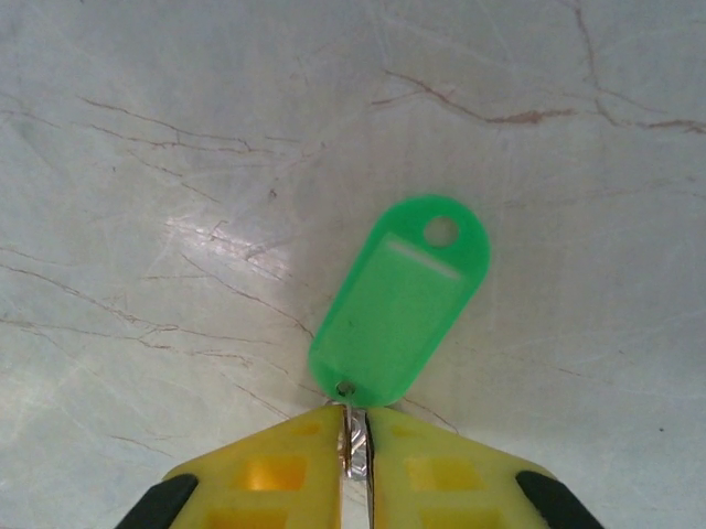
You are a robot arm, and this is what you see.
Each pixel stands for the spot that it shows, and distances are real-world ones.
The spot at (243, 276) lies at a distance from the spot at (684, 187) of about 7.9cm.
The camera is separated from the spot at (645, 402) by 8.7cm.
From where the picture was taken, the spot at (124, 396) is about 10.6cm away.
